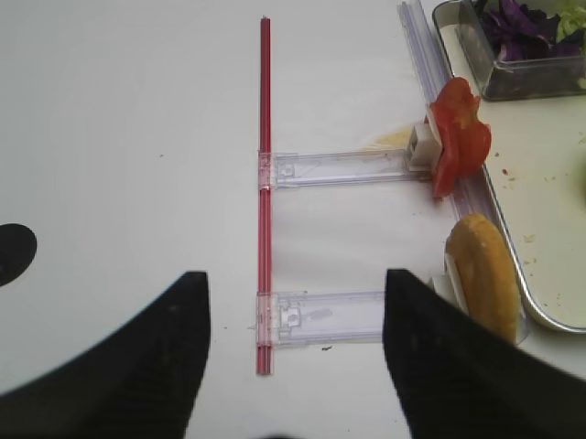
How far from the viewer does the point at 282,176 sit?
1.329 ft

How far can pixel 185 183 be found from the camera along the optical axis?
1.336 feet

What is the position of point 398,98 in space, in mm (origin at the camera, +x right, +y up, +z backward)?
(105, 101, -451)

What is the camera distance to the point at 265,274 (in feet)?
1.162

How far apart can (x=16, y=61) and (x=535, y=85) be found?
0.552 meters

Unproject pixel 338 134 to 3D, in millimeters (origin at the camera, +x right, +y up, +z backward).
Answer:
(42, 61, -429)

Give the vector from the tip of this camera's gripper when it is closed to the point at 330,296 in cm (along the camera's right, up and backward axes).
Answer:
(2.7, -4.7, -22.0)

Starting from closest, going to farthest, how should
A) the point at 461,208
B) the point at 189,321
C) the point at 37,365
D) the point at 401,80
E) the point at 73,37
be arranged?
the point at 189,321 < the point at 37,365 < the point at 461,208 < the point at 401,80 < the point at 73,37

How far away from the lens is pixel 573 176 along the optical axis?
38.6 centimetres

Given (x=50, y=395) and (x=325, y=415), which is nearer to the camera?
(x=50, y=395)

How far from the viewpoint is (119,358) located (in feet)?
0.247

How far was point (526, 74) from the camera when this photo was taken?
1.363 feet

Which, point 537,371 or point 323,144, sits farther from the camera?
point 323,144

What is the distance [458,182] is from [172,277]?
9.93 inches

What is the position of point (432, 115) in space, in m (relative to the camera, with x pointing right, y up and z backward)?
(0.115, 0.069, -0.375)

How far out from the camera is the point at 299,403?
303mm

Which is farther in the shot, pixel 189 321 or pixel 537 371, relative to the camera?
pixel 189 321

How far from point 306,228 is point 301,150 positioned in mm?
84

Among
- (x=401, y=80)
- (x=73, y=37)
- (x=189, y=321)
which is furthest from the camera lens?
(x=73, y=37)

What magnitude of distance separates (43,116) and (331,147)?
0.978ft

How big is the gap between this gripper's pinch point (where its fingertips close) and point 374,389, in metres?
0.216

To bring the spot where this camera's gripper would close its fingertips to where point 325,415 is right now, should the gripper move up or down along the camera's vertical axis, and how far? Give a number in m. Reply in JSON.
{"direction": "down", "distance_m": 0.116}

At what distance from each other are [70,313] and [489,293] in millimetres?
297

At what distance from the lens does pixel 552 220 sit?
365 millimetres

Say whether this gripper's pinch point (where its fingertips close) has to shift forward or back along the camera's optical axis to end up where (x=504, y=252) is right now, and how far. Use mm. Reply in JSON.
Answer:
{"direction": "forward", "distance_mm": 128}

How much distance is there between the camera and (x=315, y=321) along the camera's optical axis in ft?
1.088

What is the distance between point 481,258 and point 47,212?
354 mm
